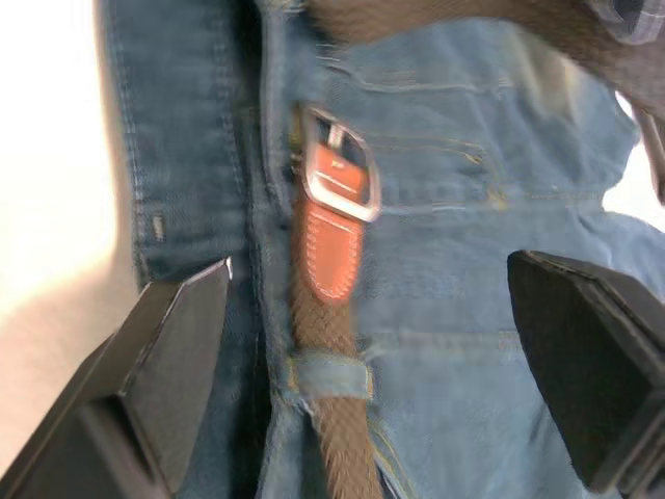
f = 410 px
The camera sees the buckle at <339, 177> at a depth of 0.127 m.
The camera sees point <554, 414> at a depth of 0.080 m.
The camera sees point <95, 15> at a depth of 0.115 m.
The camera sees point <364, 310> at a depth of 0.140 m.
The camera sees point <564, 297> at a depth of 0.076 m.
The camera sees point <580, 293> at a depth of 0.071 m.
